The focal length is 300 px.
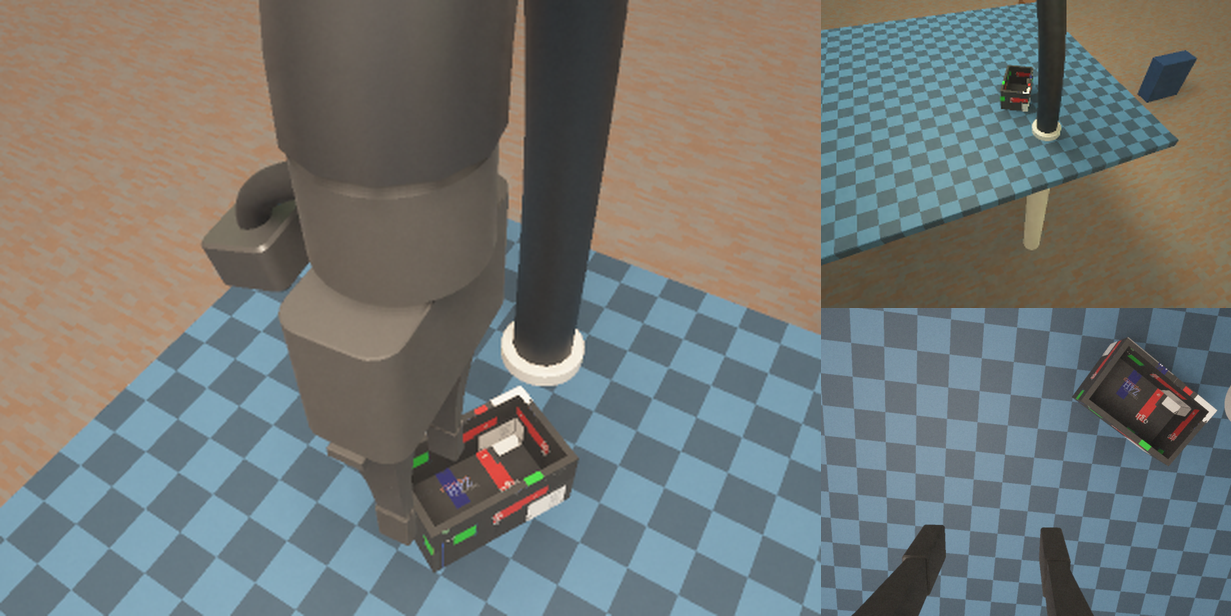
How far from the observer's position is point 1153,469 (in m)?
0.479

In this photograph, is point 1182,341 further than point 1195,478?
No

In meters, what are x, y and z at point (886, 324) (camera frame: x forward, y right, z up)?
(0.417, -0.198, 0.195)

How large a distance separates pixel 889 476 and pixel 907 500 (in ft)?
0.160

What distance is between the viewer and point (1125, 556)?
0.522m

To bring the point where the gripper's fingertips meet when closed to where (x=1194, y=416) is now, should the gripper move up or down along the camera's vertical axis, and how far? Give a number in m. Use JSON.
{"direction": "up", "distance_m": 0.097}

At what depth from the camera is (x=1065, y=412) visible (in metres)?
0.453

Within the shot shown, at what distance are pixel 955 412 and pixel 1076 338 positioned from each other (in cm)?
20.8

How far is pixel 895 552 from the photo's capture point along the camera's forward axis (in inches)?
20.31

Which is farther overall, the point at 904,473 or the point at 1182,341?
the point at 904,473

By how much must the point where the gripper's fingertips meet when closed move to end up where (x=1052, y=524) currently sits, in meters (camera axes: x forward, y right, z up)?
(0.375, 0.060, -0.071)

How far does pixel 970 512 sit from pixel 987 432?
14.0 cm

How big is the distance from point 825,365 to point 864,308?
102 mm

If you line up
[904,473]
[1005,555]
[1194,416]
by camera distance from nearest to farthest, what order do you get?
1. [1194,416]
2. [904,473]
3. [1005,555]

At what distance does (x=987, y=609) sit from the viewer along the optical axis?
550 mm

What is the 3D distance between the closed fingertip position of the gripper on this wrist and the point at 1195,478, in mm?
460

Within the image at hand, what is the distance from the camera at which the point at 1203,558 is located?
0.525 m

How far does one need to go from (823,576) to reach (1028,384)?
49.4 centimetres

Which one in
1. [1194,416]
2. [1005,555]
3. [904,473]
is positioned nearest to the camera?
[1194,416]

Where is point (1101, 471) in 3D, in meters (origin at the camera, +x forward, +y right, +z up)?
(0.480, 0.123, -0.016)

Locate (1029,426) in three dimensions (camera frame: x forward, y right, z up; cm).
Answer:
(45.9, 0.5, 5.4)

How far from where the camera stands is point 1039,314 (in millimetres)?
416

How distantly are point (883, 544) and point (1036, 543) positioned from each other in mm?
263

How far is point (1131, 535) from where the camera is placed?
0.511 meters

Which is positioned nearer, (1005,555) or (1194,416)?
(1194,416)

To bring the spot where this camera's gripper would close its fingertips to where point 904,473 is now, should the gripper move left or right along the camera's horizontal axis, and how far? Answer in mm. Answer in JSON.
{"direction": "left", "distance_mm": 182}

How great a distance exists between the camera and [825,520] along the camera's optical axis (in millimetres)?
498
